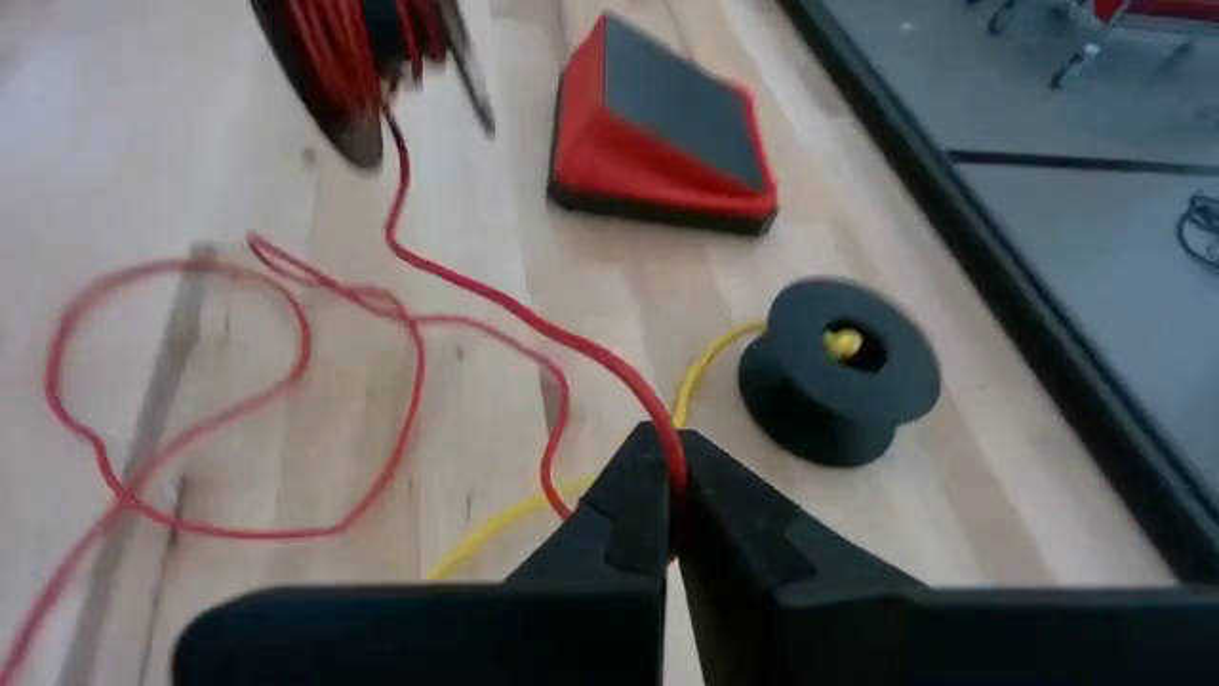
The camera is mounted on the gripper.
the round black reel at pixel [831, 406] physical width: 5.6cm.
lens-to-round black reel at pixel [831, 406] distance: 20.8cm.
